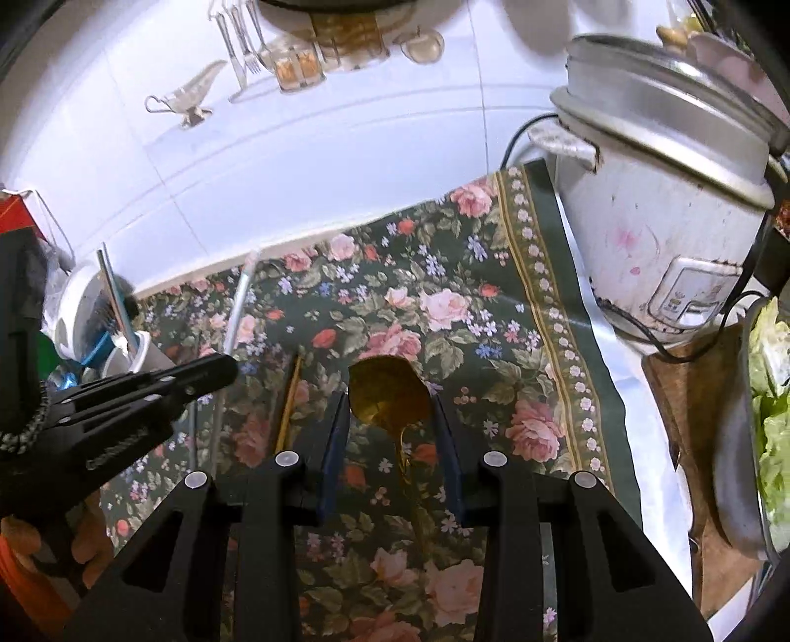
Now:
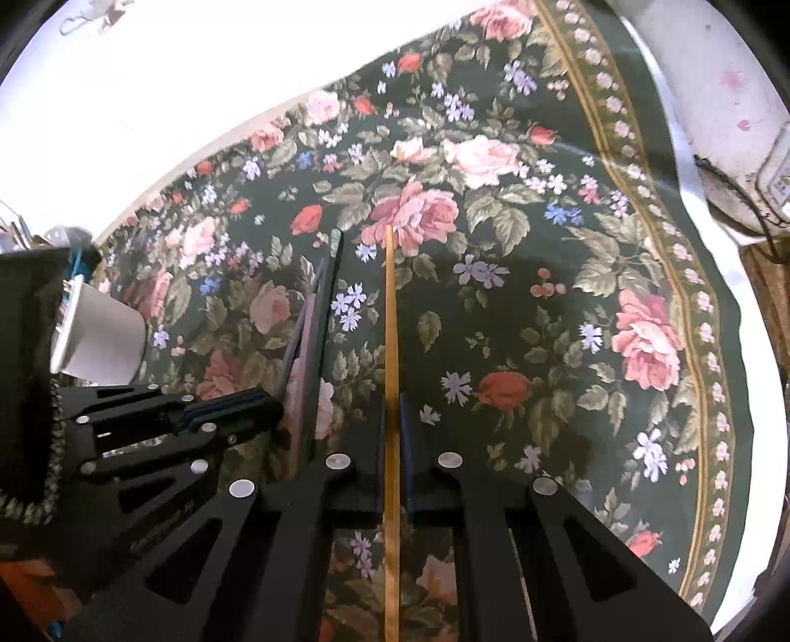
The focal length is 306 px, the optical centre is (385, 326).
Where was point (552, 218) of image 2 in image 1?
[480, 354]
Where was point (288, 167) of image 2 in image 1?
[313, 292]
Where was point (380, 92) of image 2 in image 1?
[384, 245]
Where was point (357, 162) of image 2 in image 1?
[361, 300]
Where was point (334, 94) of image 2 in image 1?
[351, 238]
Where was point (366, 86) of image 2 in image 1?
[374, 238]
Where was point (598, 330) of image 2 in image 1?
[496, 424]
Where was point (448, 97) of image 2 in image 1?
[429, 256]
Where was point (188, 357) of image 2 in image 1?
[229, 414]
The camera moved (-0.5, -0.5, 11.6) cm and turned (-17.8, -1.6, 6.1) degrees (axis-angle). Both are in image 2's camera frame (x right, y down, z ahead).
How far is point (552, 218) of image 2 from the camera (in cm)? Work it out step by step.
In image 1: (480, 354)
Lens distortion: too large to triangulate
Depth by eye ≈ 15.4 cm
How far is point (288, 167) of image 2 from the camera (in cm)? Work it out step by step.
In image 1: (313, 292)
Lens distortion: too large to triangulate
Depth by eye ≈ 24.0 cm
